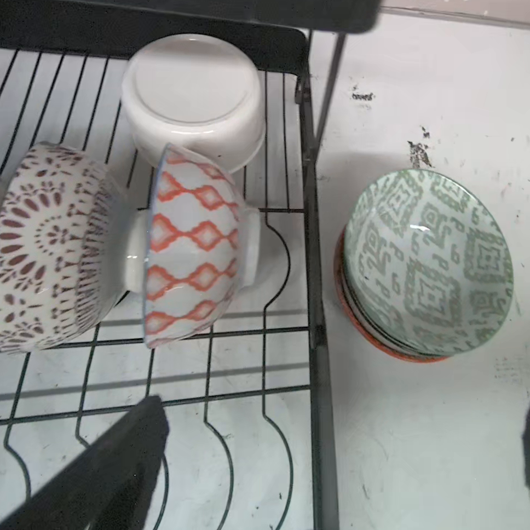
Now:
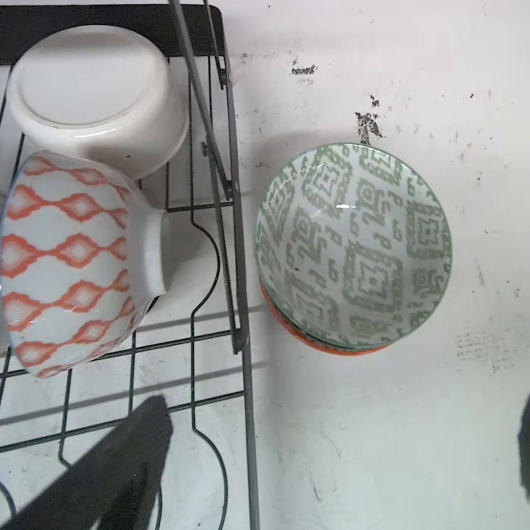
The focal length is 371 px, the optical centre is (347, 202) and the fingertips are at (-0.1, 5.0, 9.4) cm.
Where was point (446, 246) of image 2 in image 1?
[507, 272]
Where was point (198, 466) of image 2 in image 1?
[259, 453]
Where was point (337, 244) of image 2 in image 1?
[399, 260]
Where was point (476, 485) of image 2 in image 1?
[508, 500]
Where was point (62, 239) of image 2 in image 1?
[196, 224]
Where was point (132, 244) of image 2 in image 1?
[241, 236]
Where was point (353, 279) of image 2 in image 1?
[413, 293]
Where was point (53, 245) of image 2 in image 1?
[189, 227]
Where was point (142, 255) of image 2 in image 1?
[246, 248]
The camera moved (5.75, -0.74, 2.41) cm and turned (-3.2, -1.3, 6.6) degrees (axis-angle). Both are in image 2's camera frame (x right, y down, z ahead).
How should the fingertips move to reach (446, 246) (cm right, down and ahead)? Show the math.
Same point in image 1: (507, 272)
Lens distortion: small
Without the rotation = (507, 272) rotated by (3.2, 1.3, -6.6) degrees = (522, 232)
Parallax in x = 522 - 446 = 76 px
Pixels from centre = 522 - 347 = 175 px
Depth = (focal length × move right - pixels from centre × move ahead) / parallax = (371 × 5.75 - 175 × 2.41) / 76 = (2133.25 - 421.75) / 76 = 1711.5 / 76 = 22.5 cm
Right of the camera ≈ 6.0 cm
Down from the camera ≈ 2.5 cm
From the fingertips = (right, down, depth) - fingertips = (6.0, 2.5, 22.5) - (-0.1, 5.0, 9.4) = (6.1, -2.5, 13.1) cm
Between the fingers? no
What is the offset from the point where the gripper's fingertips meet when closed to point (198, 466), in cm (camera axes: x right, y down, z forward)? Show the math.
Same point in image 1: (259, 453)
Lens distortion: small
Without the rotation = (259, 453) rotated by (3.2, 1.3, -6.6) degrees = (298, 430)
Parallax in x = 298 - 198 = 100 px
Pixels from centre = 298 - 347 = -49 px
Depth = (focal length × move right - pixels from centre × move ahead) / parallax = (371 × 5.75 - (-49) × 2.41) / 100 = (2133.25 - (-118.09)) / 100 = 2251.34 / 100 = 22.5 cm
Right of the camera ≈ -9.1 cm
Down from the camera ≈ 15.1 cm
From the fingertips = (right, down, depth) - fingertips = (-9.1, 15.1, 22.5) - (-0.1, 5.0, 9.4) = (-9.0, 10.1, 13.1) cm
Between the fingers? no
